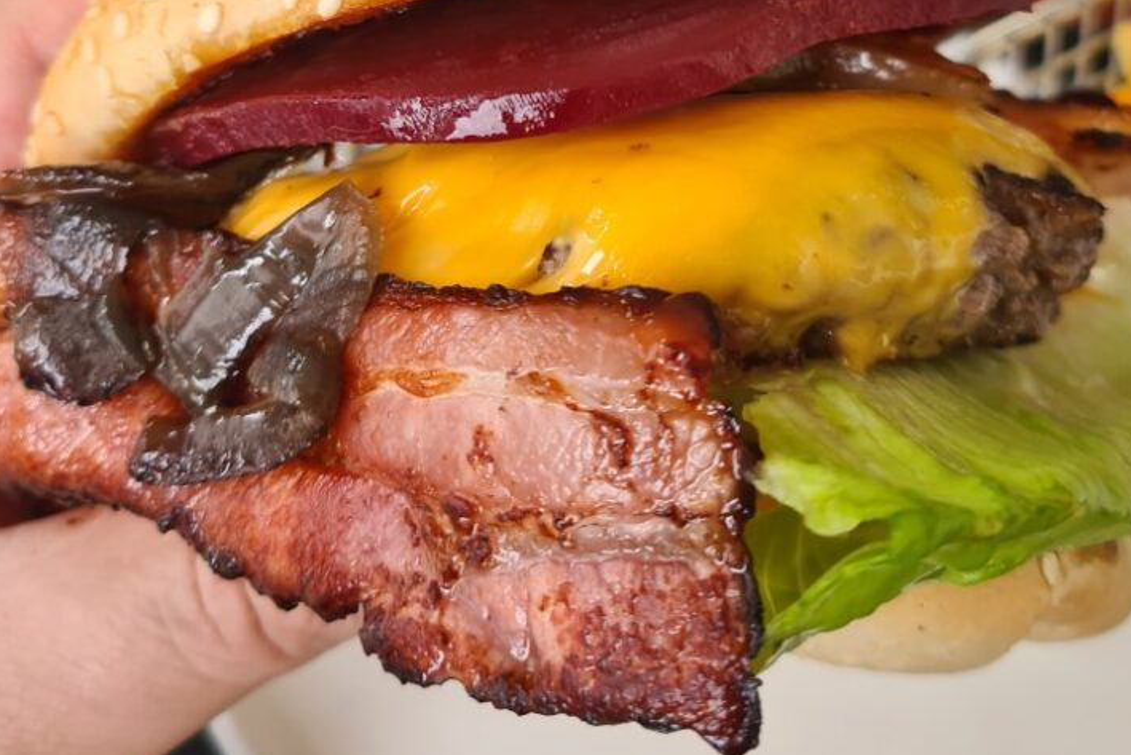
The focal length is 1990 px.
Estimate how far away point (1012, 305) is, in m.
0.222
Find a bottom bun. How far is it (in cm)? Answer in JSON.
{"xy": [997, 610], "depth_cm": 24.1}
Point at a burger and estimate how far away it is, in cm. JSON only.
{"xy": [586, 264], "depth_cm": 20.5}
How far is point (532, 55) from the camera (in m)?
0.214
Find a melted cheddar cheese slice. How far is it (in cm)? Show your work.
Pixel: (710, 211)
Opposite edges: (233, 211), (1044, 171)
Apparent span = √((1044 - 233)² + (211 - 171)²) = 812 px
Real span ≈ 8.5 cm
Distance = focal length × real span / apparent span = 1990 × 8.5 / 812 = 20.8 cm
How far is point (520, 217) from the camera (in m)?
0.211
